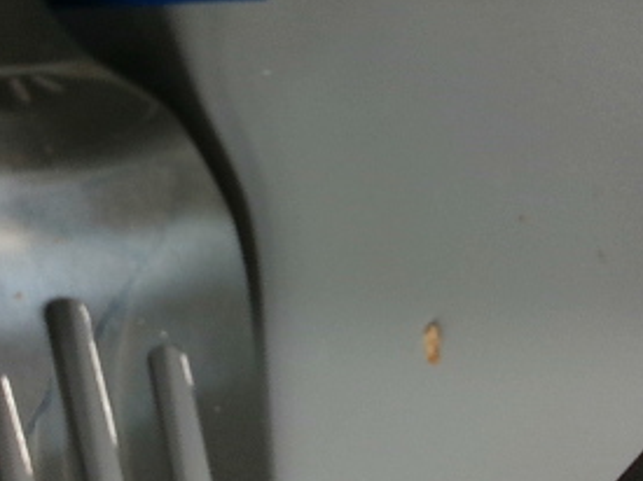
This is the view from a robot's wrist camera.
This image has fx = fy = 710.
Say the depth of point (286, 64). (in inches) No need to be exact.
~3 in

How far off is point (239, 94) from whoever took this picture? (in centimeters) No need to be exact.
~8 cm

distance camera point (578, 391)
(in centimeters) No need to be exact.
~10 cm

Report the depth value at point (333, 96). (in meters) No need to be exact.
~0.08 m

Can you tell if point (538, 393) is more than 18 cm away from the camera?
No

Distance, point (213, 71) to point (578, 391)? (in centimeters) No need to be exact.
~7 cm

